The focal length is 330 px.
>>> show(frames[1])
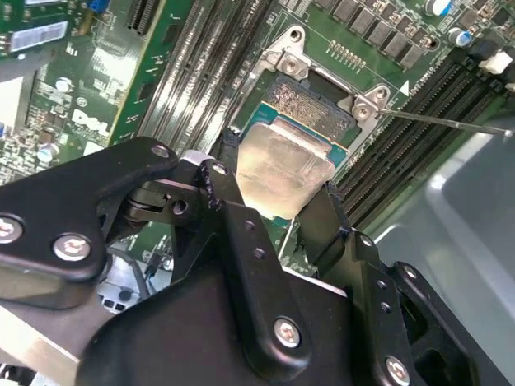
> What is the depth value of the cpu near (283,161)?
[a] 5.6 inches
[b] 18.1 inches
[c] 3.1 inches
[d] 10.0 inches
a
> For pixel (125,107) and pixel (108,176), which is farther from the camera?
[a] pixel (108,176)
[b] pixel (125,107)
b
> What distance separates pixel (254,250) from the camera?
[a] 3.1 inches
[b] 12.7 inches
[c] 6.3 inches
a
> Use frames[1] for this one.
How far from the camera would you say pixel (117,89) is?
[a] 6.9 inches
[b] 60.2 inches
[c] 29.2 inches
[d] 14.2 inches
a
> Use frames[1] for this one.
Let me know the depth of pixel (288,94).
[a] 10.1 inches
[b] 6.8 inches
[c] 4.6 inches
b
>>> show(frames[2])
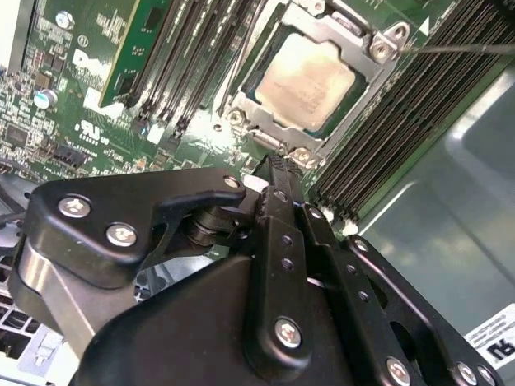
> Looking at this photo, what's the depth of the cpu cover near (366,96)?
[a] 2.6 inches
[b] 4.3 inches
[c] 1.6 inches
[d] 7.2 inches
d
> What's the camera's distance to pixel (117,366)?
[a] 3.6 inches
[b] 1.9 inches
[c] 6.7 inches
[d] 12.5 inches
b
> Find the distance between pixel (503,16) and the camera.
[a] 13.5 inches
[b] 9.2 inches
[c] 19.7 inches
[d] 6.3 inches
d
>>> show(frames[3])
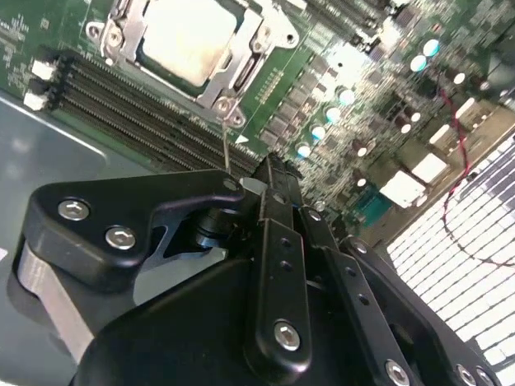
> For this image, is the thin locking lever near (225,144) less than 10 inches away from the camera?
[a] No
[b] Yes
b
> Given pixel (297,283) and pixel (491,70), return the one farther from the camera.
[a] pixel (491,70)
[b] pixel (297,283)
a
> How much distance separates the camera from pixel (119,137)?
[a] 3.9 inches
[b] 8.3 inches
b
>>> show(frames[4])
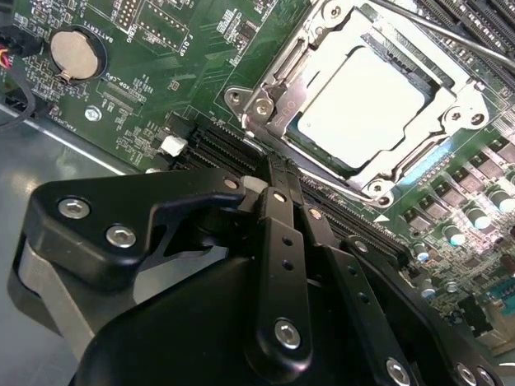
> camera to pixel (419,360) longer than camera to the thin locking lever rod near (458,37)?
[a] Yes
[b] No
b
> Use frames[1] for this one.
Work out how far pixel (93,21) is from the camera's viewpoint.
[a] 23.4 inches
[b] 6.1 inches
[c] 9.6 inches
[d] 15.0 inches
b
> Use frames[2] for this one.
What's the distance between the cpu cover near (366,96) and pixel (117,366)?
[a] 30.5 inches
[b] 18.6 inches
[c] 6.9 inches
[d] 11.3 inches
c
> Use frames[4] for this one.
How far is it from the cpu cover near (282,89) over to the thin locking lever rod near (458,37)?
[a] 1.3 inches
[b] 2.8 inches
b
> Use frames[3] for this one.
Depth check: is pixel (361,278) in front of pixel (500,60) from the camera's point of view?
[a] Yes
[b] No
a
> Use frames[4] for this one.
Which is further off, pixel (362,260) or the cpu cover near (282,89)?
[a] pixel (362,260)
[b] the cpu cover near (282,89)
b
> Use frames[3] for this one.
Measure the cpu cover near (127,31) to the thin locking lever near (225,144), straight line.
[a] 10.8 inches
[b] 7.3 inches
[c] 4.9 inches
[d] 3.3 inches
d
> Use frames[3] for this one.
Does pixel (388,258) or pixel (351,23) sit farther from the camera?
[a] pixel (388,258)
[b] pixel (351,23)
a
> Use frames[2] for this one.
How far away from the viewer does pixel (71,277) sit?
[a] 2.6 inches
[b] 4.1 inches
a
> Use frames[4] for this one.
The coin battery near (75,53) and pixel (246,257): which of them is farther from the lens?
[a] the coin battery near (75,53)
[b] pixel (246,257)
a
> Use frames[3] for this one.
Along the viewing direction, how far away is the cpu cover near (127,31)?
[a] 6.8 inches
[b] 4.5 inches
a
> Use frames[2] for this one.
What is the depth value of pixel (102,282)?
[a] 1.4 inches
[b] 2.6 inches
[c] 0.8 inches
b
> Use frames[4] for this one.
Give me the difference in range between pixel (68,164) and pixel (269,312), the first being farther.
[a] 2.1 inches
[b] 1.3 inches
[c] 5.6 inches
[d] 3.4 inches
d
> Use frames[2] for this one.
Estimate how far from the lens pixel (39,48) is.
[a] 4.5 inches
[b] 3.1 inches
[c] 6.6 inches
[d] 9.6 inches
c
